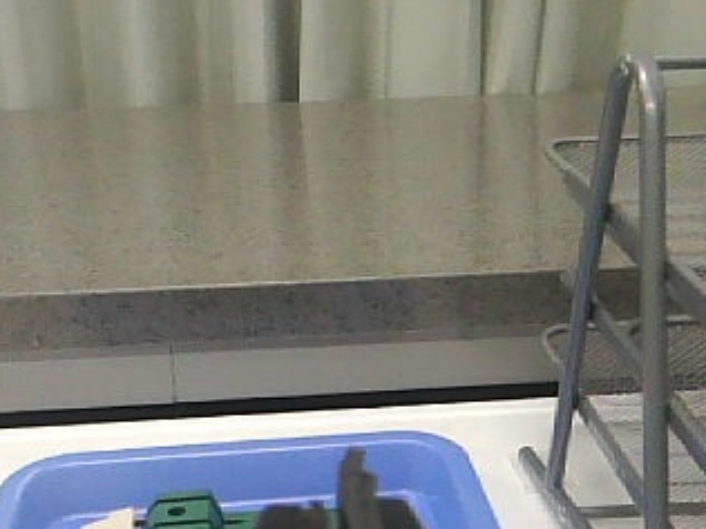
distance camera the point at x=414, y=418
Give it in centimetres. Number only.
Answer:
74.1
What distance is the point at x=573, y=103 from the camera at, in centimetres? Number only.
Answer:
128.1
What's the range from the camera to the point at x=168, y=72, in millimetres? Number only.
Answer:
1322
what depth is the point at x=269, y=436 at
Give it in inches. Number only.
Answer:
28.4
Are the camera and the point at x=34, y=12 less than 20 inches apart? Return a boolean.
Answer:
False
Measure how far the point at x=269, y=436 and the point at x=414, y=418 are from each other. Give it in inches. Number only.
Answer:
3.9
